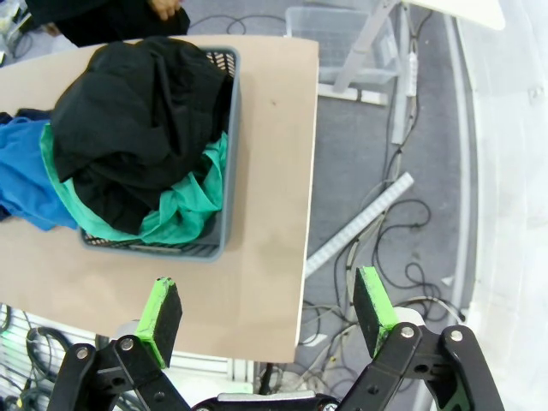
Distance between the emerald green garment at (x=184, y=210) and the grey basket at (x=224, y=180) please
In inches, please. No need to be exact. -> Roughly 3 inches.
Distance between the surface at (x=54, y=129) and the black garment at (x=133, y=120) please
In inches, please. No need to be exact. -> Roughly 5 inches.
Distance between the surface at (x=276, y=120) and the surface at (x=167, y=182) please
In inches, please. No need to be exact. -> Roughly 10 inches.
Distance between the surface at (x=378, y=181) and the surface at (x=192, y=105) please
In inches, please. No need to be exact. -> Roughly 48 inches.
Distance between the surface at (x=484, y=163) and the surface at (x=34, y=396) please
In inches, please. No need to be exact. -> Roughly 82 inches.
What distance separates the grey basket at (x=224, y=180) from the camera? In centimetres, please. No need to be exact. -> Roughly 40 centimetres.
